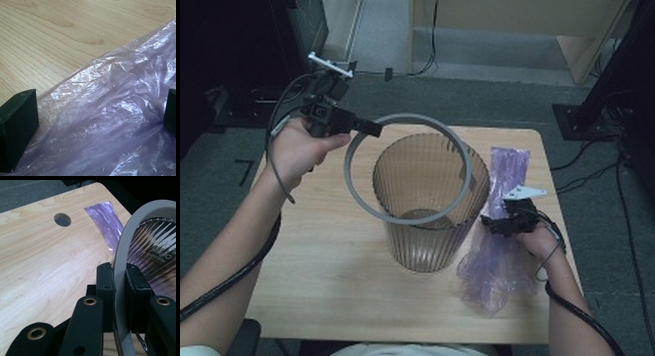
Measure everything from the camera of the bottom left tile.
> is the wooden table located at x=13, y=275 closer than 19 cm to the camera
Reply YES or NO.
NO
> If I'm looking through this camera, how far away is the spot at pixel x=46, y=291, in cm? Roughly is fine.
37 cm
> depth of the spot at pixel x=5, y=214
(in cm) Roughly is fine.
42 cm
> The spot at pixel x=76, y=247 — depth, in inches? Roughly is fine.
17 in
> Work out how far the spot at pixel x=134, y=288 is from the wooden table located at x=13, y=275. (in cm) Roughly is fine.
34 cm
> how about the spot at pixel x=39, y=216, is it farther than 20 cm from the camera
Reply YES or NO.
YES
